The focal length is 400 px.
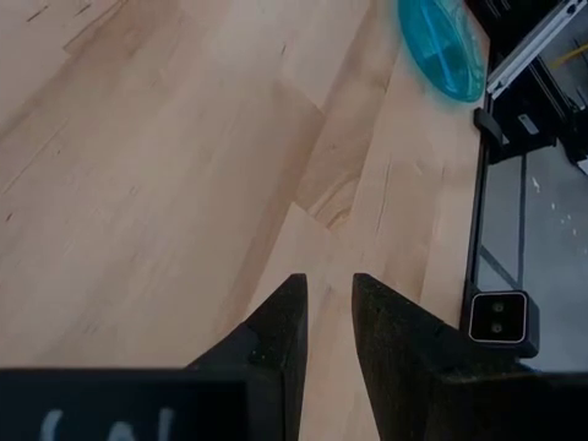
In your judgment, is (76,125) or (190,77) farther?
(190,77)

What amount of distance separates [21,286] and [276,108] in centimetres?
17.6

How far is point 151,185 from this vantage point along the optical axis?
0.649 ft

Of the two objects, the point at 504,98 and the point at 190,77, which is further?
the point at 504,98

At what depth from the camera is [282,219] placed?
0.804 feet

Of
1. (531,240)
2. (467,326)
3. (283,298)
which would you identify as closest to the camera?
(283,298)

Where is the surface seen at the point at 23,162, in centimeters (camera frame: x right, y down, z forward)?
(-11.3, -2.4, 16.6)

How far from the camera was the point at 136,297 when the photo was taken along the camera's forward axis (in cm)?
18.1

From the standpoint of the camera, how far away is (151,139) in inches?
8.02

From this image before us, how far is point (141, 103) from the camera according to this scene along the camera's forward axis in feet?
0.673

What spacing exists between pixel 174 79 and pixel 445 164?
274mm

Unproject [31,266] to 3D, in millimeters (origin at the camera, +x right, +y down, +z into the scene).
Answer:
(-105, 18, 159)

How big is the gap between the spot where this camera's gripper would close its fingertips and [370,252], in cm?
18.5

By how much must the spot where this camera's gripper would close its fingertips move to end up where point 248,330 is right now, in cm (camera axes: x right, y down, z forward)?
(-1.9, -0.1, -3.8)

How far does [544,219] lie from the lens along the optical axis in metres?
2.709

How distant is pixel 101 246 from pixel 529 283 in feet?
8.715

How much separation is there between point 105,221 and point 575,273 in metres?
3.418

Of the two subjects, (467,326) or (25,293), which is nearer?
(25,293)

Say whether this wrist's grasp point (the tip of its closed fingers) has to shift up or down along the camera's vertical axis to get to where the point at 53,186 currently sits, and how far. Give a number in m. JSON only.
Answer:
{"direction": "up", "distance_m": 0.035}

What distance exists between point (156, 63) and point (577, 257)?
138.85 inches

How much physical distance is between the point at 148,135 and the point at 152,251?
0.197ft

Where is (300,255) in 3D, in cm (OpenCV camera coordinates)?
(0.4, 2.2, 24.7)

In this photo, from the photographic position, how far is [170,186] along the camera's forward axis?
204 mm

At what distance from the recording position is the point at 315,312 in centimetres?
24.4

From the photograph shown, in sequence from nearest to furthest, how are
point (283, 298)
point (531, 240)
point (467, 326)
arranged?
point (283, 298) < point (467, 326) < point (531, 240)

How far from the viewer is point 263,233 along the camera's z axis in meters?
0.234

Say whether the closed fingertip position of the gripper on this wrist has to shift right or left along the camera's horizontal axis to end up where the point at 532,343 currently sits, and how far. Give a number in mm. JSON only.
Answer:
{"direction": "right", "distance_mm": 167}
